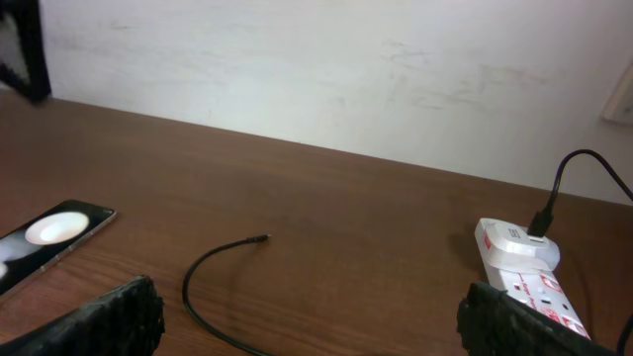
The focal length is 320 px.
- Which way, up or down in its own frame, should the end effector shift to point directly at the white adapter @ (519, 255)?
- down
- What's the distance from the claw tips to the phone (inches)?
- 14.4 inches
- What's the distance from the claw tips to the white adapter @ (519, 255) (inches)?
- 12.4 inches
